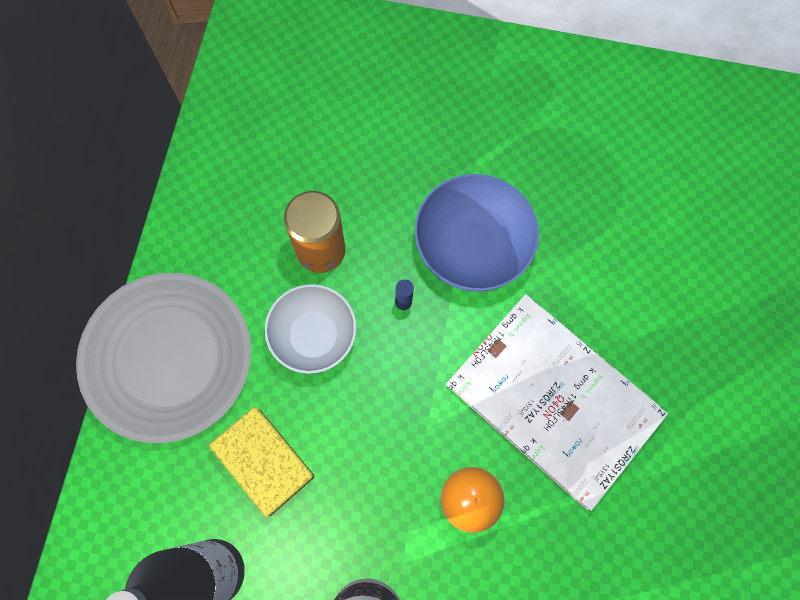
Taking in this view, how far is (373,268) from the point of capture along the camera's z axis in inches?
37.29

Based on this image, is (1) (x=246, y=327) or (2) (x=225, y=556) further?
(1) (x=246, y=327)

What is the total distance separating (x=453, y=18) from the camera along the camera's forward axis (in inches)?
41.46

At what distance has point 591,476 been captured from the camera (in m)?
0.865

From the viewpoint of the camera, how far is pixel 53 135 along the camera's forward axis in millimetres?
1078

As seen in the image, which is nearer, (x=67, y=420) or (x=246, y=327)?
(x=246, y=327)

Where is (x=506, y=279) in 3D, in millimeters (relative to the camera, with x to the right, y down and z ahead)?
(137, -26, 916)

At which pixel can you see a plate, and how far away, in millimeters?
[163, 358], 906 millimeters

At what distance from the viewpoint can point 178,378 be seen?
2.951ft

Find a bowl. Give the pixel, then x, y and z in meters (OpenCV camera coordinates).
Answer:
(476, 232), at (0.103, -0.091, 0.959)

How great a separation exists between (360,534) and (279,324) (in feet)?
0.907

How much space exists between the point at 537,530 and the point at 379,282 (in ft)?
1.203

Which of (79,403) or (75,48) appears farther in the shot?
(79,403)

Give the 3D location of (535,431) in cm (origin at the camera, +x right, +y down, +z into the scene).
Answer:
(16.7, 16.2, 87.8)

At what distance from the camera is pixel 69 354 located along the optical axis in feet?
4.133

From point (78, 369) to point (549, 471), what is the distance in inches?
23.28

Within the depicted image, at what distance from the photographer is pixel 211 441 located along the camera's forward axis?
0.883m

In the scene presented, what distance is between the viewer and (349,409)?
2.942 ft

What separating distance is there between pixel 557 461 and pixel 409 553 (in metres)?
0.210
